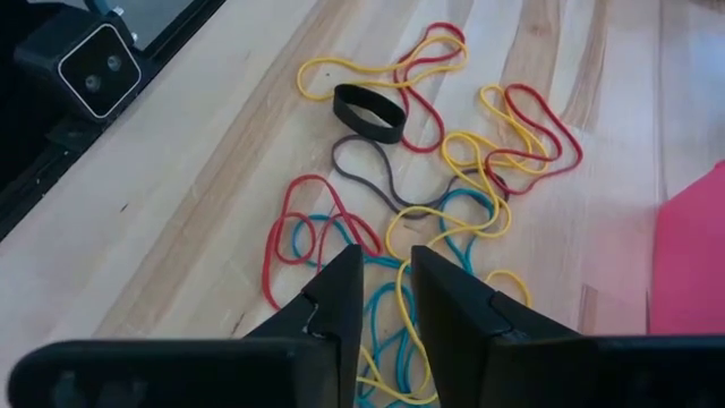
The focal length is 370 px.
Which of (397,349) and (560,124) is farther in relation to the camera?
(560,124)

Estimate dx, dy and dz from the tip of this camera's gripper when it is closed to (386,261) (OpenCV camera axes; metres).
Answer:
(0.005, 0.017, 0.111)

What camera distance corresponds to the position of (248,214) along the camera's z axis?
0.222 m

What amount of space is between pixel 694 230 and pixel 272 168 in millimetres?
264

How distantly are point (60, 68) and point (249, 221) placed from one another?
123mm

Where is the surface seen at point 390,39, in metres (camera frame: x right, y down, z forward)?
(0.024, -0.134, 0.304)

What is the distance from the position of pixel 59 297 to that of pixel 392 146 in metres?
0.209

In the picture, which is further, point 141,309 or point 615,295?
point 615,295

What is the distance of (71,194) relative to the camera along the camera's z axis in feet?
0.693

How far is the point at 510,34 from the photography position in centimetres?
33.0

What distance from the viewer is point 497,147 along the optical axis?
271mm

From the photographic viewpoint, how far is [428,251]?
0.333ft

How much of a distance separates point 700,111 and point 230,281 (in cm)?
41.1

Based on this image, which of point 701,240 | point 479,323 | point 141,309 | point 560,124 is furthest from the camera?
point 560,124

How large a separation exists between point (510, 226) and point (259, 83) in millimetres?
200

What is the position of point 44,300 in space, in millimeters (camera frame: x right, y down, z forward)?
(-161, 50, 186)

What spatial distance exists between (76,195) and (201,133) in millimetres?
78

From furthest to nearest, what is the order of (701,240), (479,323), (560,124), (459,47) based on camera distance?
(459,47)
(560,124)
(701,240)
(479,323)

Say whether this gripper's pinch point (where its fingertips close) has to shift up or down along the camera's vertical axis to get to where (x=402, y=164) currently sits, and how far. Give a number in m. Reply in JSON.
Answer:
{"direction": "up", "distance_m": 0.044}

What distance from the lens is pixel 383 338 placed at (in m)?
0.202

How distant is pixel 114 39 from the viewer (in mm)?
211

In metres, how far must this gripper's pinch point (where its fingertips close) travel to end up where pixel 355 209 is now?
0.126

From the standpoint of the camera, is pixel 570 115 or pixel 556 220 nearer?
pixel 556 220

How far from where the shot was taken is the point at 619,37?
1.155 ft

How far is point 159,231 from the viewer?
0.688ft

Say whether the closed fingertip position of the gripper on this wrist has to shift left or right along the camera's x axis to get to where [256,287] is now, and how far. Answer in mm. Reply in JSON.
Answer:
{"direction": "left", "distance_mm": 68}

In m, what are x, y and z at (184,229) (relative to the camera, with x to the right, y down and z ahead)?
(-0.102, 0.016, 0.212)
